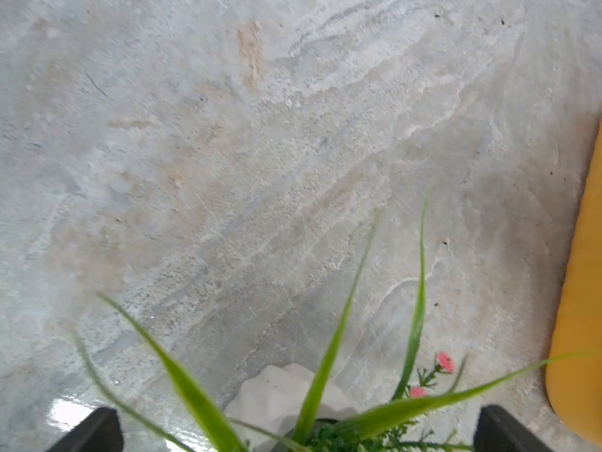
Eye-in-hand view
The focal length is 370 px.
- How far does the hand need to go straight ahead to be even with the storage box at (592, 246)?
A) 21.2 cm B) 37.0 cm C) 64.6 cm D) 12.2 cm
- A
- The storage box at (592, 246), left or right of the fingertips, and how much?
A) right 25.5 cm B) left 25.5 cm
- A
